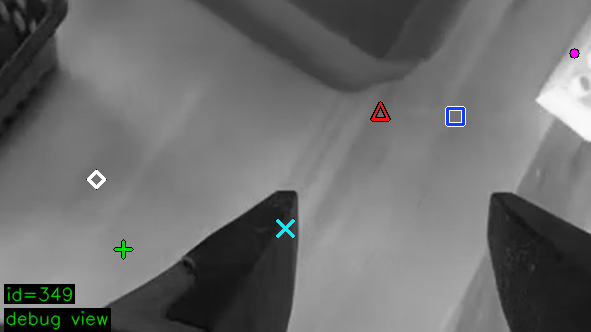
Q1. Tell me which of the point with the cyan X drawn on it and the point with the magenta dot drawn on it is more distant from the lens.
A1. The point with the magenta dot drawn on it.

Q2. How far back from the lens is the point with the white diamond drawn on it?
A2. 22.1 cm.

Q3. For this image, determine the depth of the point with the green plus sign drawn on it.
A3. 21.8 cm.

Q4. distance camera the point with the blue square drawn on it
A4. 23.4 cm.

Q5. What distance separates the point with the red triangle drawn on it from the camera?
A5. 23.2 cm.

